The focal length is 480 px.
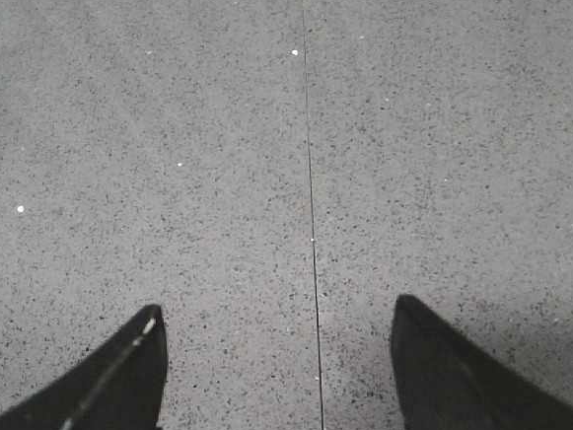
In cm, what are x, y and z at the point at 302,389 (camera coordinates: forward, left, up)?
(30.4, -1.0, -10.7)

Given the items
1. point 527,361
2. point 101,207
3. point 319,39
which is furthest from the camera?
point 319,39

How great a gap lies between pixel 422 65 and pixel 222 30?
0.197 metres

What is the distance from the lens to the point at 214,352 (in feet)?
1.071

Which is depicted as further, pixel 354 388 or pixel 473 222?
pixel 473 222

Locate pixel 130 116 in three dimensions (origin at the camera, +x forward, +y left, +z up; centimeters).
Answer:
(44.4, 14.4, 9.0)

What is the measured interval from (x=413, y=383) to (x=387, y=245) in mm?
236

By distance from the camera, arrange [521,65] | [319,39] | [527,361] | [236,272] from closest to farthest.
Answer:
[527,361], [236,272], [521,65], [319,39]

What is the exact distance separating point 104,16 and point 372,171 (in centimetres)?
35.8

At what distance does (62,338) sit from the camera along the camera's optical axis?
1.172 ft

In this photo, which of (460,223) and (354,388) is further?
(460,223)

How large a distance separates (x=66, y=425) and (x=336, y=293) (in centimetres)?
26.7

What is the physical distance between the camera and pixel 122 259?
37.6 cm

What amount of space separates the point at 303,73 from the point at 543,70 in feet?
0.609

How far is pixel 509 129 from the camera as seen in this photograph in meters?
0.351

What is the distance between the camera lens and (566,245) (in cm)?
30.7

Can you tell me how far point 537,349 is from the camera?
0.285 metres

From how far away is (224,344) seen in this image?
0.327 metres

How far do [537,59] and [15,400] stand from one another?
455 mm

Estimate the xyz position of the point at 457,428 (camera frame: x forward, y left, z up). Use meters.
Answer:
(0.081, -0.027, -0.034)

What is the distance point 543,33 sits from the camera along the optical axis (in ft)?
1.254

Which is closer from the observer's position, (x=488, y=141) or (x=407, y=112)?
(x=488, y=141)

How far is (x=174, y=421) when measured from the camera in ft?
1.025
